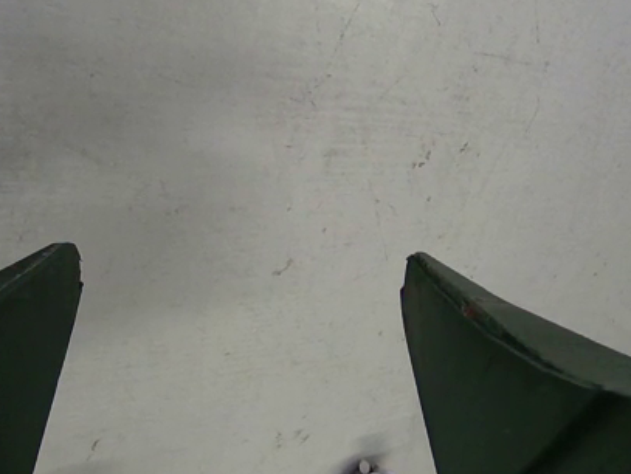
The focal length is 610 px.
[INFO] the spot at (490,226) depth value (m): 0.33
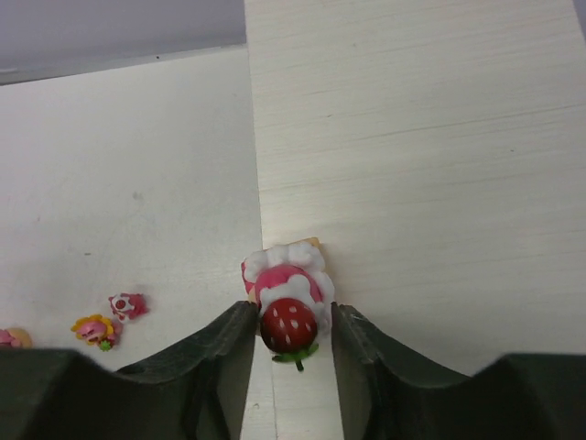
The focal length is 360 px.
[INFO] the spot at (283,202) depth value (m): 0.21
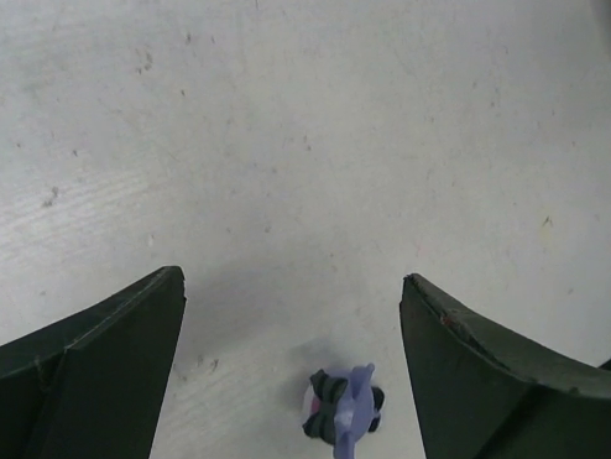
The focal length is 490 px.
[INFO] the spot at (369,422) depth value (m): 0.23
